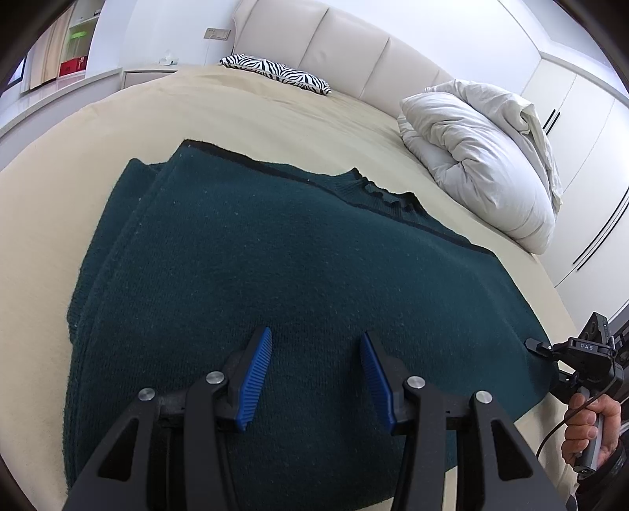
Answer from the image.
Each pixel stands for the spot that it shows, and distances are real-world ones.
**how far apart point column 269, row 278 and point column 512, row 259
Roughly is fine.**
Approximately 61 cm.

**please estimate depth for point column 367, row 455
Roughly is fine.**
Approximately 9 cm.

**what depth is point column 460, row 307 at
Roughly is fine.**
Approximately 18 cm.

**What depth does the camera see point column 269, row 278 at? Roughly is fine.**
Approximately 13 cm.

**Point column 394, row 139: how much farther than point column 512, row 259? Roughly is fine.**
Approximately 31 cm.

